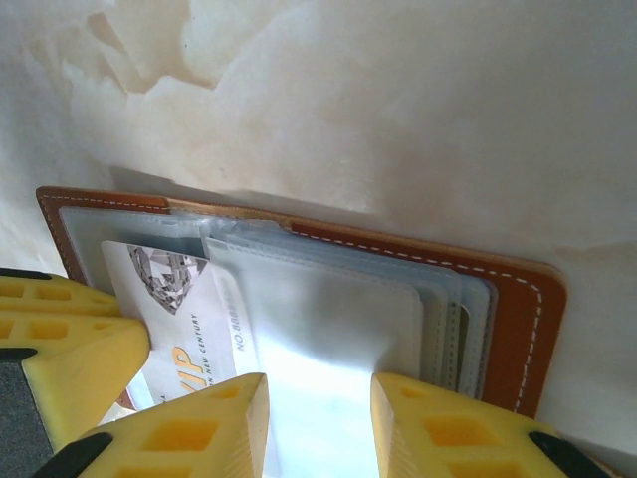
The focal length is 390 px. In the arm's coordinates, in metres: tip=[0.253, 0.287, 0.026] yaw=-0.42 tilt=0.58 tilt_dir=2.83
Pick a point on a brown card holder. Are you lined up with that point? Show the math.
Brown card holder: pixel (531, 289)
Where the gripper would land: (333, 376)
Error right in the picture ~ 0.036 m
Error up in the picture ~ 0.034 m
Picture right, in the arm's axes = (cos(yaw), sin(yaw)) = (cos(-0.42), sin(-0.42)) = (0.913, -0.408)
Picture up, in the arm's axes = (-sin(yaw), cos(yaw)) = (0.408, 0.913)
Move = error right * picture right + error up * picture up = 0.036 * (0.913, -0.408) + 0.034 * (0.408, 0.913) = (0.047, 0.016) m
Goal = tip + move = (0.253, 0.287) + (0.047, 0.016) = (0.300, 0.303) m
Length of the move = sqrt(0.047**2 + 0.016**2) = 0.050 m
Lined up (within 0.02 m)? 0.050 >= 0.02, so no
